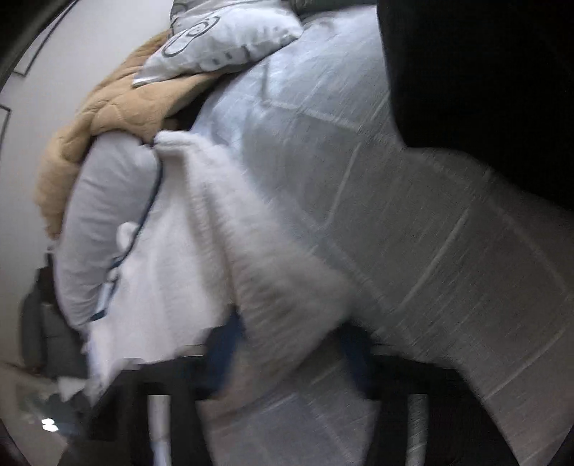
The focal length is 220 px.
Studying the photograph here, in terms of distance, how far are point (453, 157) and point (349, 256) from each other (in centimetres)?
7.4

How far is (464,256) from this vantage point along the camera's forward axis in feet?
0.217

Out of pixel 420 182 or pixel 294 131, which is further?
pixel 294 131

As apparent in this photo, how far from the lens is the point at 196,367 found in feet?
0.225

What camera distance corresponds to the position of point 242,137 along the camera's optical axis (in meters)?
0.244

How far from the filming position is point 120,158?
1.021 feet

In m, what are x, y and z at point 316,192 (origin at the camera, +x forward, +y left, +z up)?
(0.138, -0.019, 0.037)

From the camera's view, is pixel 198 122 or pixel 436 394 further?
pixel 198 122

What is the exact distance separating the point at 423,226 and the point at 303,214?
0.082 meters

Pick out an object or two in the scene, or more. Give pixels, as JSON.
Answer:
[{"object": "fleece", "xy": [222, 251]}, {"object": "patterned cushion", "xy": [222, 39]}]

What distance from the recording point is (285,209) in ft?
0.540

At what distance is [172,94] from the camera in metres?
0.287

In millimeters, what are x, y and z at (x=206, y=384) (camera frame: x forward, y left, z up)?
(64, 29, -48)

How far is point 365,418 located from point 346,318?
0.056m

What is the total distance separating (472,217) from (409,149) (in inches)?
1.72

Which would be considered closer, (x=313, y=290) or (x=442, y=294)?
(x=442, y=294)

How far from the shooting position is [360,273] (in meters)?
0.109

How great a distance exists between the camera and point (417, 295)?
83 millimetres
